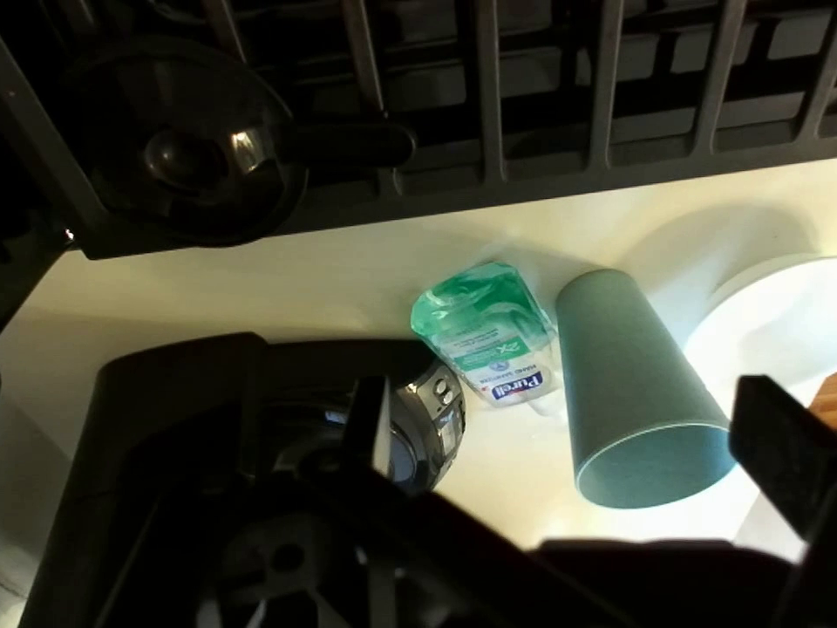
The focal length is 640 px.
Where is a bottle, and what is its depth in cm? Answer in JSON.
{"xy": [486, 335], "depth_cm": 38.3}
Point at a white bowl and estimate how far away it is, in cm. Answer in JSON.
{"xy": [803, 322], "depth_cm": 44.4}
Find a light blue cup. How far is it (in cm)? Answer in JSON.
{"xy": [636, 392], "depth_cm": 32.5}
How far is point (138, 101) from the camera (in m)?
0.264
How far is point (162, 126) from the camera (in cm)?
27.0
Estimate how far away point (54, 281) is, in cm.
37.5
